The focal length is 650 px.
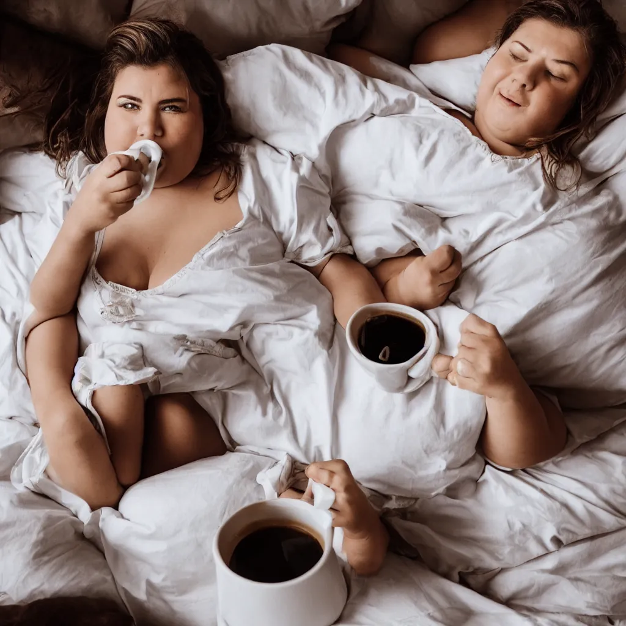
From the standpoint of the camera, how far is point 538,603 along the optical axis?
85cm

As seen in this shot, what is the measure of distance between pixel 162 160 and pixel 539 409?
606 millimetres

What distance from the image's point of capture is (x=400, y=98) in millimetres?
1021

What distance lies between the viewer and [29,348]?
92cm

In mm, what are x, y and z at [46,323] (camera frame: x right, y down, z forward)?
(-377, 15, 918)

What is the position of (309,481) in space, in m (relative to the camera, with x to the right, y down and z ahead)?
(-0.01, 0.22, 0.83)

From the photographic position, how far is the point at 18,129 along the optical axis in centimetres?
103

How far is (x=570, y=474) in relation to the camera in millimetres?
901

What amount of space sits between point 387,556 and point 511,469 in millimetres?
208

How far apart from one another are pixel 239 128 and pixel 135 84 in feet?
0.63

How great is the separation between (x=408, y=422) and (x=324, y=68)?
562 mm

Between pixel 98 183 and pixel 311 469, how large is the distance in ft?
1.45

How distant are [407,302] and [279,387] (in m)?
0.23

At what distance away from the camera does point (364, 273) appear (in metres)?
1.00

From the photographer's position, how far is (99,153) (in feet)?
3.35

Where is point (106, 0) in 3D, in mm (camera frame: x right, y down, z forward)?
(-316, -479, 994)

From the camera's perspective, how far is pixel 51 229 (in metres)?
0.97

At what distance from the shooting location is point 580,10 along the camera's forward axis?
0.93 metres

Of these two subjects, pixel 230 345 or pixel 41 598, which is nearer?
pixel 41 598

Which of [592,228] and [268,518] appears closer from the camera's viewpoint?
[268,518]
